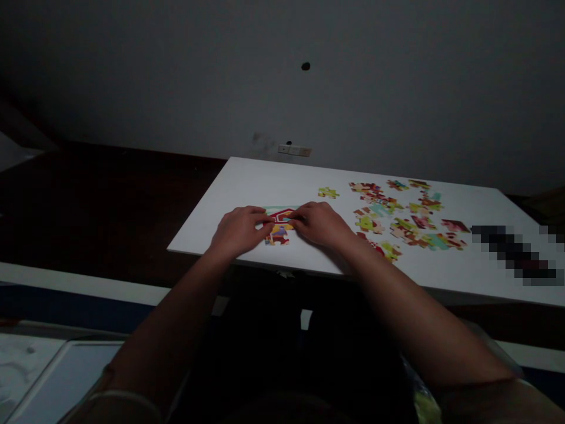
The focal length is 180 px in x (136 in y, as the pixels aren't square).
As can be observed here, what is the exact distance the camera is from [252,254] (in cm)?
36.1

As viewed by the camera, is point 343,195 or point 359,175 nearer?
point 343,195

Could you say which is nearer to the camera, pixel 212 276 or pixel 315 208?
pixel 212 276

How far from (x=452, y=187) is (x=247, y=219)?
2.252 feet

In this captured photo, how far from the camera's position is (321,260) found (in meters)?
0.372

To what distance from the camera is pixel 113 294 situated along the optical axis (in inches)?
19.71

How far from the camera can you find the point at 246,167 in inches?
22.74

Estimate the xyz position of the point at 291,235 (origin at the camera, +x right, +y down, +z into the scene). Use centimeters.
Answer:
(1.8, 6.7, 40.4)

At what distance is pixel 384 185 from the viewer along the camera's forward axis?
59.3cm

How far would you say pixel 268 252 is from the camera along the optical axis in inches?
14.52

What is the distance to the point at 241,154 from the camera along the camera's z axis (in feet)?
4.670

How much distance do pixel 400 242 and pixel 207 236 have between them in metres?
0.425

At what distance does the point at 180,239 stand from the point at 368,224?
0.432 m

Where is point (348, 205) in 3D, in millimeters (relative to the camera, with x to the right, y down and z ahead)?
(172, -23, 501)

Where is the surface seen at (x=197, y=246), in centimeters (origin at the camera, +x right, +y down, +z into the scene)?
(-17.1, 9.0, 35.0)

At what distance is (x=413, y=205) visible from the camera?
1.765 ft

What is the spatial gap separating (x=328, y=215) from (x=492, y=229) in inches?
16.94

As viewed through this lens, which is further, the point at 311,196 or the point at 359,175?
the point at 359,175

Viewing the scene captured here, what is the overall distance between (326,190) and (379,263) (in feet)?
0.990

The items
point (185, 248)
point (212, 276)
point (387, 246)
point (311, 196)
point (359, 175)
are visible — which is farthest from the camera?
point (359, 175)

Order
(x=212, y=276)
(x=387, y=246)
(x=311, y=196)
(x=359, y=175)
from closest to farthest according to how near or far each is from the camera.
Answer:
1. (x=212, y=276)
2. (x=387, y=246)
3. (x=311, y=196)
4. (x=359, y=175)

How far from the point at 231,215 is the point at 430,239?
1.501 feet

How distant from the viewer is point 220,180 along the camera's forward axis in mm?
517
